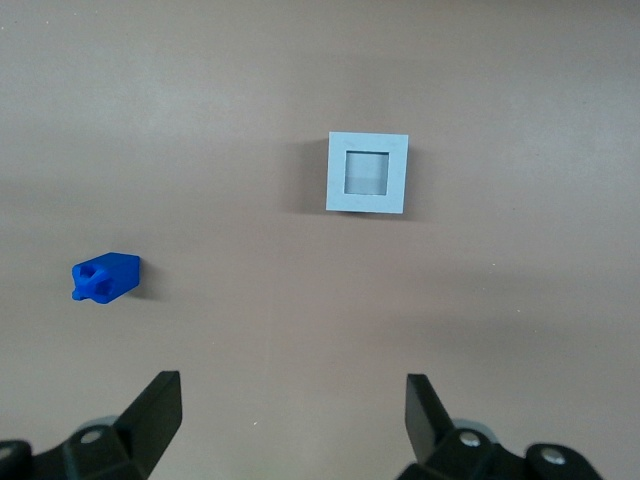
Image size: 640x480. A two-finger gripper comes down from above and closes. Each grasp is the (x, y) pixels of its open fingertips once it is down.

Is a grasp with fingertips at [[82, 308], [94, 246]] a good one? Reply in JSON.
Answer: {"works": true}

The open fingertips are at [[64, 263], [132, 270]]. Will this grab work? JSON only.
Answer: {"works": true}

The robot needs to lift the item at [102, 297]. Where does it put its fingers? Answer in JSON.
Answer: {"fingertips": [[86, 251], [95, 304]]}

